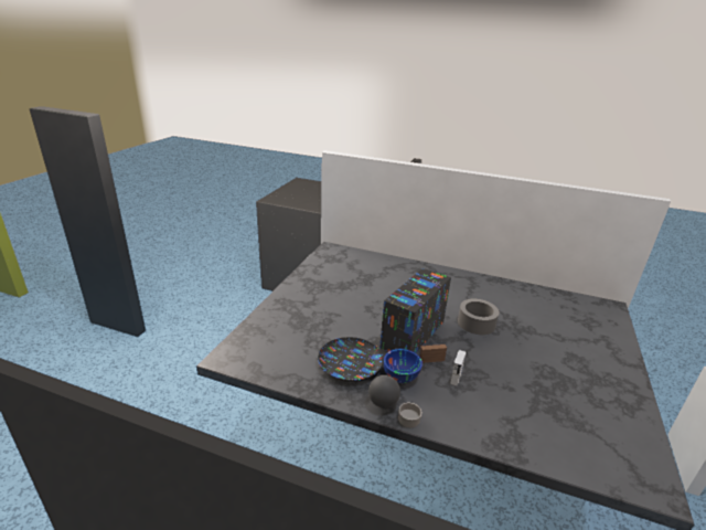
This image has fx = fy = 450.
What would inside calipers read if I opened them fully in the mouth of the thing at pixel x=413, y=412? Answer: 0.043 m.
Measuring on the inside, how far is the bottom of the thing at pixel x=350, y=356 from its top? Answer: 0.016 m.
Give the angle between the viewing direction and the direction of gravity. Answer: 62°.
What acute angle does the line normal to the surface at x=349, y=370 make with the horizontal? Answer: 90°.
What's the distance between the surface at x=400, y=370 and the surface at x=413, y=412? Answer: 0.132 m.
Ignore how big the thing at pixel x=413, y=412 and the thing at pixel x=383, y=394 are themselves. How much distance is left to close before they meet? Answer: 0.011 m.
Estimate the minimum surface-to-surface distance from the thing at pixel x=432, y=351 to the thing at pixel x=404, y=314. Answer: 0.016 m.
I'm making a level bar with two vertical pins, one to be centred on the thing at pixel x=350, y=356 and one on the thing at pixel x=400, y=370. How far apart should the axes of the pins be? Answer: 0.124 m.
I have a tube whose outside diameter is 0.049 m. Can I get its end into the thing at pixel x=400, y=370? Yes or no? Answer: Yes.
